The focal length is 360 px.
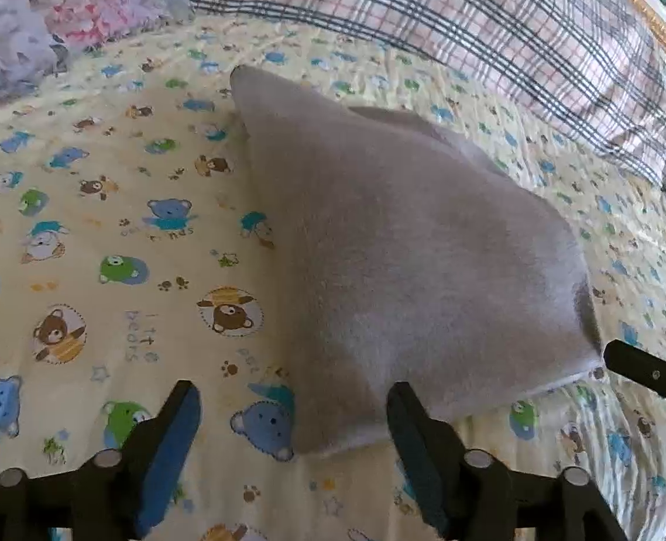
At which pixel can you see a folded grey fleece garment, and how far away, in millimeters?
[406,275], 151 millimeters

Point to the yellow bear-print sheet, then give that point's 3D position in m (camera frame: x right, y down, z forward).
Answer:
(37, 264), at (-0.158, -0.006, 0.147)

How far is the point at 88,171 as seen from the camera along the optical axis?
21.1cm

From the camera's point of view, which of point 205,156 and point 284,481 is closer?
point 284,481

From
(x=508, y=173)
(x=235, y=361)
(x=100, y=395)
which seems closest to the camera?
(x=100, y=395)

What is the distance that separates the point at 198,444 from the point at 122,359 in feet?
0.169

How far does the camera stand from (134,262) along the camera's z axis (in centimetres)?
17.4

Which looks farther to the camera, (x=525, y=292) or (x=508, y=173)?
(x=508, y=173)

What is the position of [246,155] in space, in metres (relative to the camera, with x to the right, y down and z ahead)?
(-0.067, -0.092, 0.272)

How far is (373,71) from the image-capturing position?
445 millimetres

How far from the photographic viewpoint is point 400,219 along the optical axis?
0.528 feet

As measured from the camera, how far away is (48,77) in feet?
0.938

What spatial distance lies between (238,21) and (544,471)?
66.3 centimetres

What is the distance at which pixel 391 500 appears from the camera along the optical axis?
13.4 centimetres

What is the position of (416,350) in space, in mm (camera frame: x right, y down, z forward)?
(34, 32, 140)

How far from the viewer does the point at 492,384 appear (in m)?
0.149

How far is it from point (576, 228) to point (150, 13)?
0.699 meters

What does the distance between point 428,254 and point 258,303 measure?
8.8 cm

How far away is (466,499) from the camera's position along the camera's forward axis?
0.209 feet

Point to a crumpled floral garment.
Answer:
[26, 18]
